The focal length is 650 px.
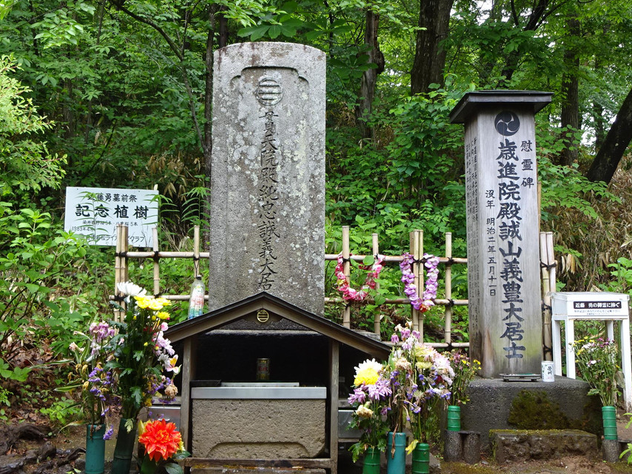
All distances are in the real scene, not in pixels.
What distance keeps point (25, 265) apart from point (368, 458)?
428 cm

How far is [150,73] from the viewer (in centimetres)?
1056

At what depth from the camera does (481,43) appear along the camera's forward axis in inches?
391

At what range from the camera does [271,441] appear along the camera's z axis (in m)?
3.93

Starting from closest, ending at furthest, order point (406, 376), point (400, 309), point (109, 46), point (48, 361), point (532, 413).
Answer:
point (406, 376)
point (532, 413)
point (48, 361)
point (400, 309)
point (109, 46)

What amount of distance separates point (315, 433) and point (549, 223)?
703 centimetres

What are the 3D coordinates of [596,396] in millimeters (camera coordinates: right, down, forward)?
(2371, 1349, 5523)

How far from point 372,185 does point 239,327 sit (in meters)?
5.59

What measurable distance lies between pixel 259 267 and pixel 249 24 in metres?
2.99

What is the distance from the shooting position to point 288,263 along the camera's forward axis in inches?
223

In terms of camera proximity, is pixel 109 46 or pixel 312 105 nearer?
pixel 312 105

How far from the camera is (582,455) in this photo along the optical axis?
527cm

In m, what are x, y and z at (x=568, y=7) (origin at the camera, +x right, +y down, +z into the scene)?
(4.05, -3.69, 10.55)

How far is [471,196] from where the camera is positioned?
246 inches

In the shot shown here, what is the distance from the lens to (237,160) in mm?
5686

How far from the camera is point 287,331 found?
4.84 metres

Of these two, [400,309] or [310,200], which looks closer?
[310,200]

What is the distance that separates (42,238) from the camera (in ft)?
28.9

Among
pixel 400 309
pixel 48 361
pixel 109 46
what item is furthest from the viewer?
pixel 109 46

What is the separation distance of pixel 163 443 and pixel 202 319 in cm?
81

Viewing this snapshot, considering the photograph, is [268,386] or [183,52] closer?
[268,386]

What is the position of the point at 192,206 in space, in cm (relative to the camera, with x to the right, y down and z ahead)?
(-200, -50, 1045)

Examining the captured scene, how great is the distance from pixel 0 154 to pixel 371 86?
7713mm
